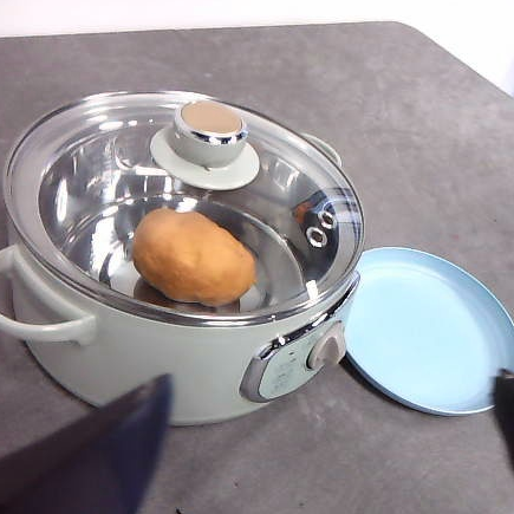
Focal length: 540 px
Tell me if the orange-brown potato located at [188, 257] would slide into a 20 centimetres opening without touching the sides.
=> Yes.
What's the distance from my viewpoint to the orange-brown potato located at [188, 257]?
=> 37.6 centimetres.
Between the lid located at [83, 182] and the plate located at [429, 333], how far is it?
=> 33.4 centimetres.
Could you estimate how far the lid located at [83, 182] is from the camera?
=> 39.4 centimetres.
